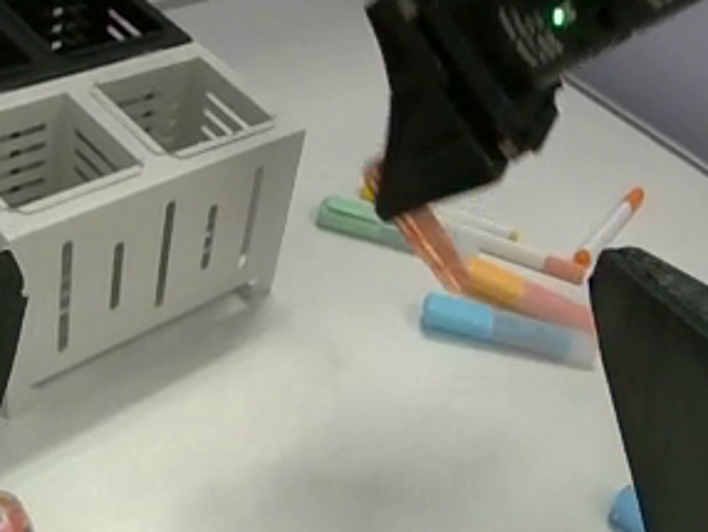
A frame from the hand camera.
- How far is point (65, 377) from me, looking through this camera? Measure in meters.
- 0.553 meters.
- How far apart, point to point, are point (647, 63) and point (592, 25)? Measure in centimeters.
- 56.9 centimeters.
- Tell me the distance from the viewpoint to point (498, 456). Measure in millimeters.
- 580 millimeters.
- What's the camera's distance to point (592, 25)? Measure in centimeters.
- 39.7 centimeters.
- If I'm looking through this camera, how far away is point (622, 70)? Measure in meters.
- 0.948 meters.
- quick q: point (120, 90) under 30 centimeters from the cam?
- No.
